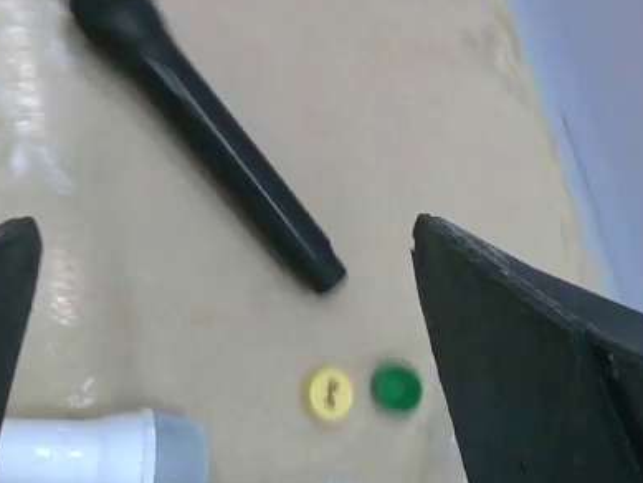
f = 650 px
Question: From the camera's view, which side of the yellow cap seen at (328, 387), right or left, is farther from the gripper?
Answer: right

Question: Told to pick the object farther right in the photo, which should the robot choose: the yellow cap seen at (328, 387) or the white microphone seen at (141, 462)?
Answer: the yellow cap

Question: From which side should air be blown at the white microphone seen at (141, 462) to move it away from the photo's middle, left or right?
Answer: right

